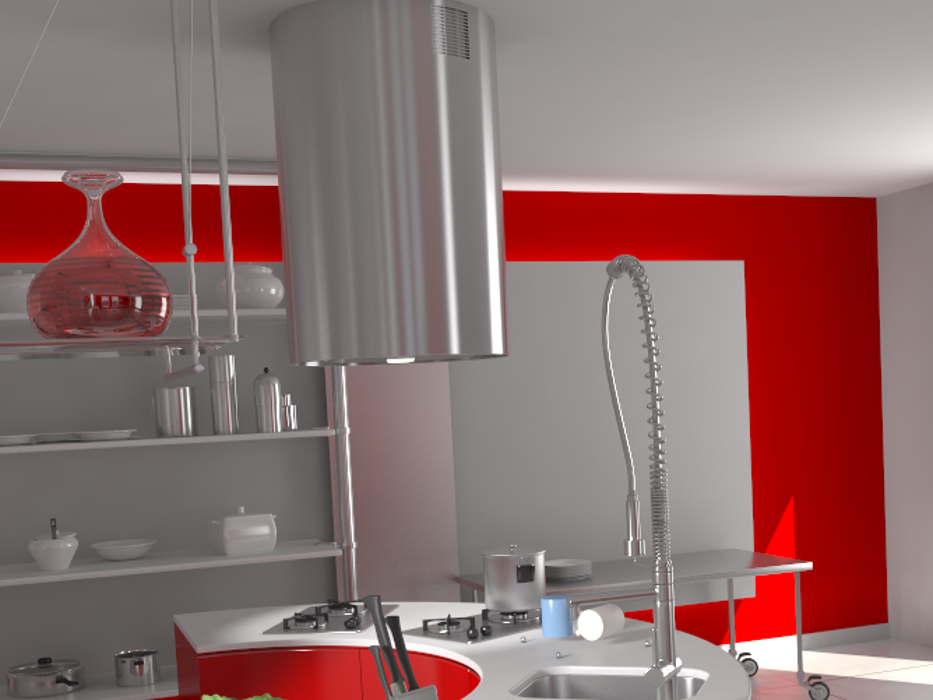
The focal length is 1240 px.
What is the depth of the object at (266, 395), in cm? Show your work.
Edges: (267, 367), (272, 432)
Physical span ≈ 27.8 cm
Span in the image = √((272 - 267)² + (432 - 367)²) = 65 px
Distance from the camera = focal length × physical span / span in the image = 1240 × 27.8 / 65 = 530.3 cm
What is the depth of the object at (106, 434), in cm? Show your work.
Edges: (76, 436), (136, 433)
Physical span ≈ 24.2 cm
Span in the image = √((136 - 76)² + (436 - 433)²) = 60 px
Distance from the camera = focal length × physical span / span in the image = 1240 × 24.2 / 60 = 500.1 cm
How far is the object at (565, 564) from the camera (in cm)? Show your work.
Edges: (544, 564), (592, 564)
Physical span ≈ 22.1 cm
Span in the image = 592 - 544 = 48 px
Distance from the camera = focal length × physical span / span in the image = 1240 × 22.1 / 48 = 570.9 cm
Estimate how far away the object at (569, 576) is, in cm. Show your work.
Edges: (546, 574), (591, 579)
Physical span ≈ 21.3 cm
Span in the image = √((591 - 546)² + (579 - 574)²) = 45 px
Distance from the camera = focal length × physical span / span in the image = 1240 × 21.3 / 45 = 586.9 cm
